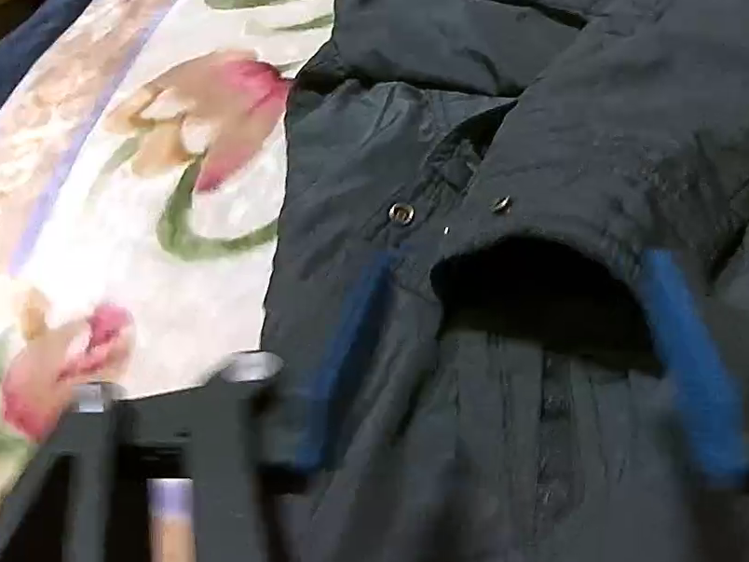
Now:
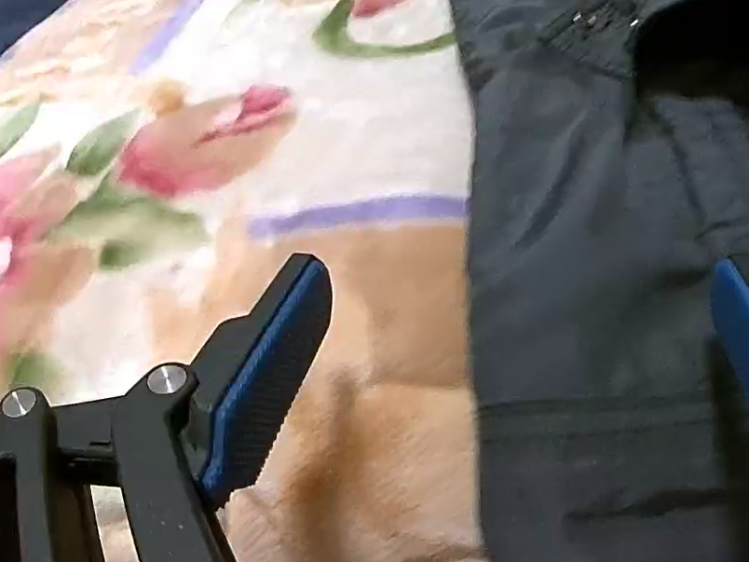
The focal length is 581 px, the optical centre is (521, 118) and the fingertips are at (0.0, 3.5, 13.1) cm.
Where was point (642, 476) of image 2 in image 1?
out of view
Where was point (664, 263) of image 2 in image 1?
out of view
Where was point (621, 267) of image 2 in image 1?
out of view
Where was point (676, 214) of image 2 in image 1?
[434, 535]
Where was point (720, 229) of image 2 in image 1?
[479, 561]
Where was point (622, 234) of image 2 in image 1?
out of view
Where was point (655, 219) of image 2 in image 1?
[408, 543]
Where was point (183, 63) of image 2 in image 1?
[48, 265]
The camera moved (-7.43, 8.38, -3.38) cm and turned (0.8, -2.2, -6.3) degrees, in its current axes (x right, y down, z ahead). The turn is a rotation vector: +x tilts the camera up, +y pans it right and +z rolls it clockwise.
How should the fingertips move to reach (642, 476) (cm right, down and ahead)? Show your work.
Same point in image 1: out of view, so can't triangulate
Depth ≈ 9.9 cm
Right of the camera ≈ 2.4 cm
Down from the camera ≈ 7.2 cm
Offset = (right, down, depth) - fingertips = (2.4, 7.2, 9.9) - (0.0, 3.5, 13.1) = (2.4, 3.7, -3.2) cm
If I closed now, would that point be between the fingertips? no
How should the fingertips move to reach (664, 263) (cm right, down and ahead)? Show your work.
Same point in image 1: out of view, so can't triangulate
Depth ≈ 13.8 cm
Right of the camera ≈ 3.5 cm
Down from the camera ≈ 3.6 cm
Offset = (right, down, depth) - fingertips = (3.5, 3.6, 13.8) - (0.0, 3.5, 13.1) = (3.5, 0.1, 0.7) cm
If I closed now, would that point be between the fingertips? maybe
